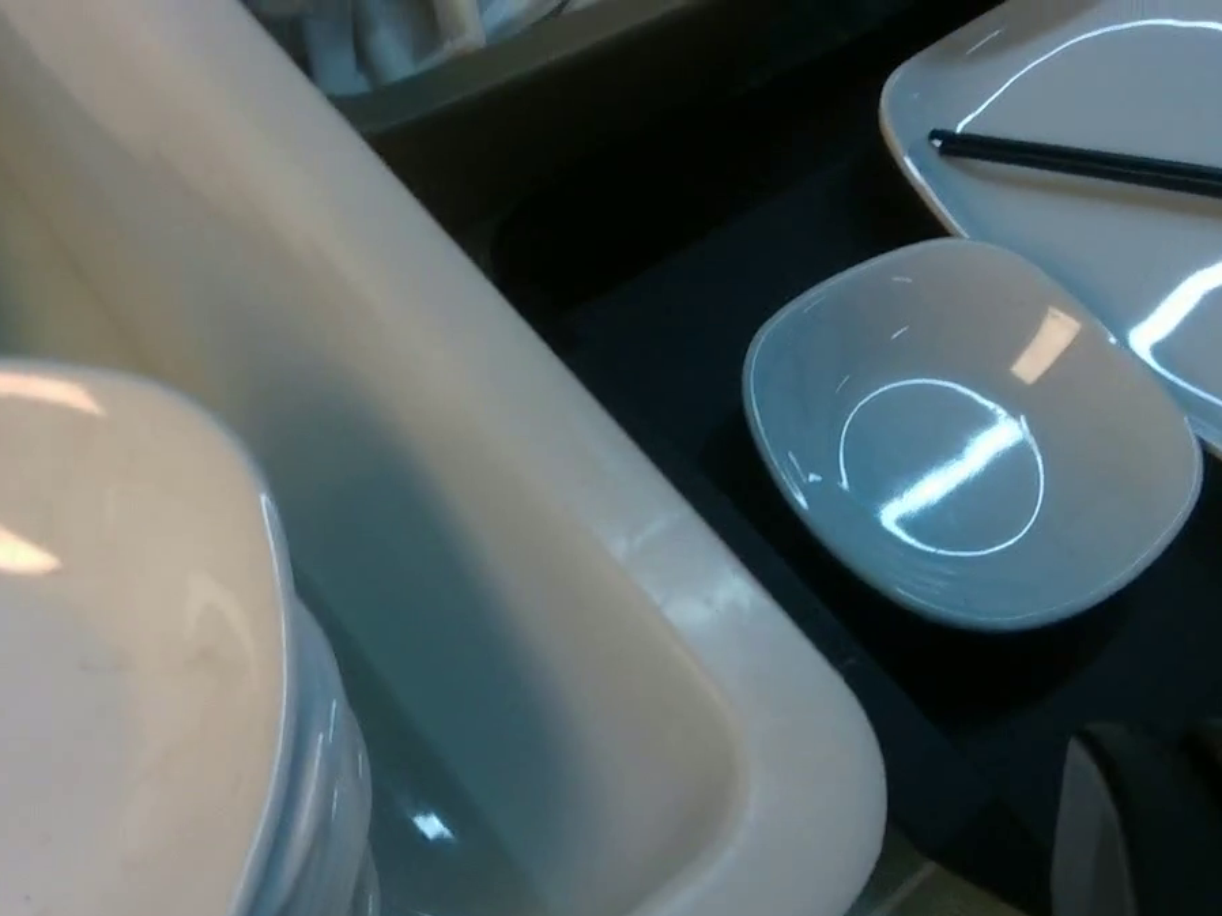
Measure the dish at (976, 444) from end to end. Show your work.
True size ≈ 12.8 cm
Opposite edges: (817, 288), (1118, 589)
Size in the image = √((1118 - 817)² + (589 - 288)²) = 426 px
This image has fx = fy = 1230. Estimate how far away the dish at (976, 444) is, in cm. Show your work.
Depth = focal length × true size / size in the image = 1230 × 12.8 / 426 = 37.0 cm
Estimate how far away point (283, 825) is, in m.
0.187
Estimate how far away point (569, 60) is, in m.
0.338
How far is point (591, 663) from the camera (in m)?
0.217
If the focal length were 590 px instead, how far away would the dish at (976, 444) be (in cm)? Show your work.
Depth = focal length × true size / size in the image = 590 × 12.8 / 426 = 17.7 cm
